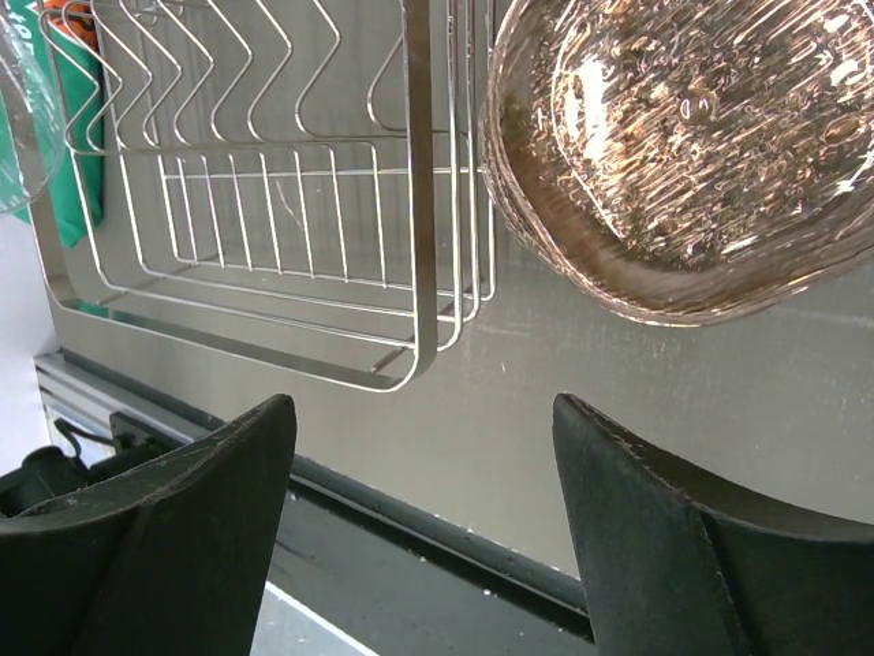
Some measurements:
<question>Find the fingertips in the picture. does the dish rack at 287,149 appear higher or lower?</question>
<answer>higher</answer>
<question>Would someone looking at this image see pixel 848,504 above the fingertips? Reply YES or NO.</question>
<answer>NO</answer>
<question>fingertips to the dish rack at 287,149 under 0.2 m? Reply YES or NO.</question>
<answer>NO</answer>
